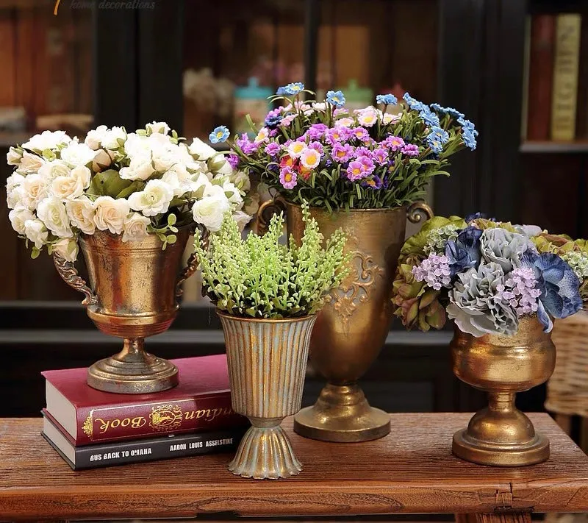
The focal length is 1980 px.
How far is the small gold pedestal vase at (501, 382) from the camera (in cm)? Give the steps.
Endpoints: (524, 317), (523, 466)
True size: about 18.9 cm
Size in the image = sqrt((524 - 523)^2 + (466 - 317)^2) = 149 px
Depth = focal length * true size / size in the image = 1980 * 18.9 / 149 = 251.2 cm
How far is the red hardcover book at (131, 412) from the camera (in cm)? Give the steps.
Endpoints: (43, 410), (229, 392)
True size: about 24.0 cm
Size in the image = sqrt((229 - 43)^2 + (410 - 392)^2) = 187 px
Depth = focal length * true size / size in the image = 1980 * 24.0 / 187 = 254.1 cm
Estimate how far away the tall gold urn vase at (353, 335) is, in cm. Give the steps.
Endpoints: (343, 210), (343, 443)
True size: about 30.7 cm
Size in the image = 443 - 210 = 233 px
Depth = focal length * true size / size in the image = 1980 * 30.7 / 233 = 260.9 cm
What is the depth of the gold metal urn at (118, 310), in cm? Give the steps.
Endpoints: (119, 236), (119, 394)
True size: about 20.3 cm
Size in the image = 394 - 236 = 158 px
Depth = focal length * true size / size in the image = 1980 * 20.3 / 158 = 254.4 cm
